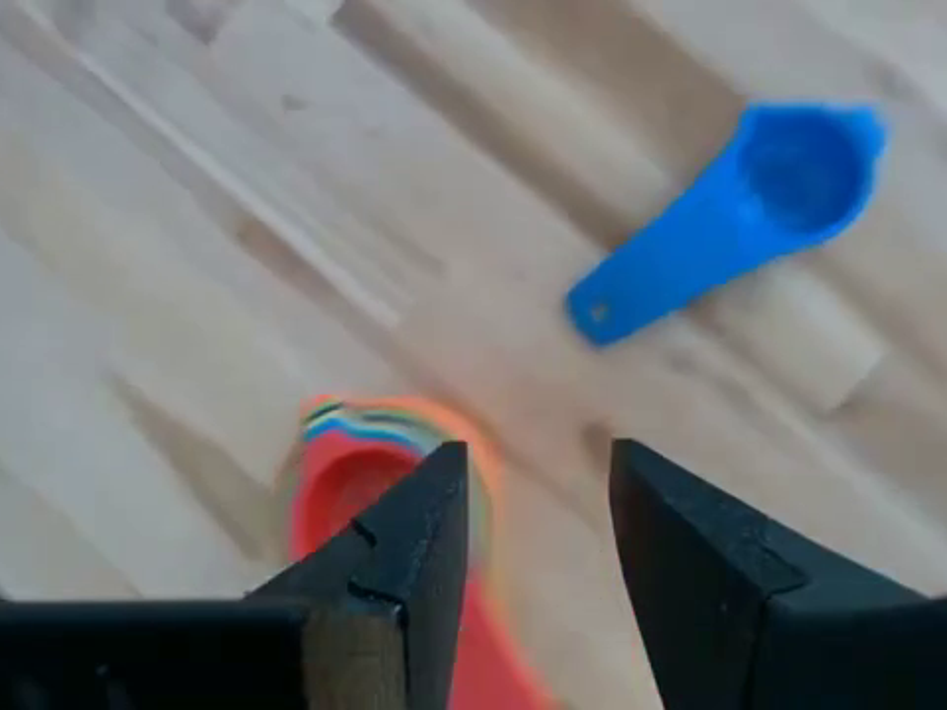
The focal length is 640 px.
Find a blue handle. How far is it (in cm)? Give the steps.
Pixel: (778, 196)
Edges: (597, 266), (881, 128)
Size in the image = sqrt((881 - 597)^2 + (266 - 128)^2) = 316 px
Actual size ≈ 11.7 cm
Depth = focal length * actual size / size in the image = 640 * 11.7 / 316 = 23.7 cm
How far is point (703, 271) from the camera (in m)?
0.253
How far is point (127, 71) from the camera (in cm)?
30.2
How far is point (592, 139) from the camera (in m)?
0.276
